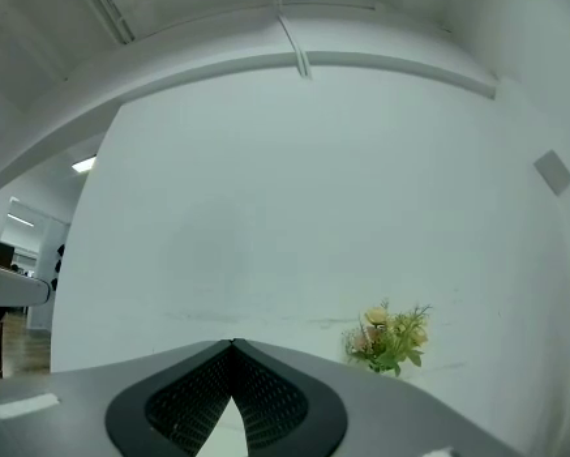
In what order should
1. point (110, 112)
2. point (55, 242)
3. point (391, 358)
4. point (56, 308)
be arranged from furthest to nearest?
point (55, 242) > point (110, 112) > point (56, 308) > point (391, 358)

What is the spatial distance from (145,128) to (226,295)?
0.818 metres

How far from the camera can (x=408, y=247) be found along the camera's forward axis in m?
0.515

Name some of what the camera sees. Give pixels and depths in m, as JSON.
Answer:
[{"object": "flowers", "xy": [389, 338], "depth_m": 0.316}]

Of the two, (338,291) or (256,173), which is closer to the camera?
(338,291)

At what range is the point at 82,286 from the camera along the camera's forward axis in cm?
43.3

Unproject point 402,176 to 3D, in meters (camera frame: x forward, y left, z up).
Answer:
(0.596, -0.367, 0.161)

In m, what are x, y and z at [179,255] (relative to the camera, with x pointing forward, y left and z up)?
(0.490, 0.292, -0.073)

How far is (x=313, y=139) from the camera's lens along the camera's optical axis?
641mm

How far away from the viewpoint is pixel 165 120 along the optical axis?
0.703 m

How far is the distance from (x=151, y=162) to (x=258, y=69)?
2.202 feet

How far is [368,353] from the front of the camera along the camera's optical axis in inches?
13.04

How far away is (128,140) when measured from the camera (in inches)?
26.51

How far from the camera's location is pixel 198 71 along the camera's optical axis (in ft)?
2.569

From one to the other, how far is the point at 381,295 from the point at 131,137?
110.5cm

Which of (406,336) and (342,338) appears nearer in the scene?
(406,336)

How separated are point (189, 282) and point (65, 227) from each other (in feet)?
16.003

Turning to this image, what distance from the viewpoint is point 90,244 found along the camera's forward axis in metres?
0.490
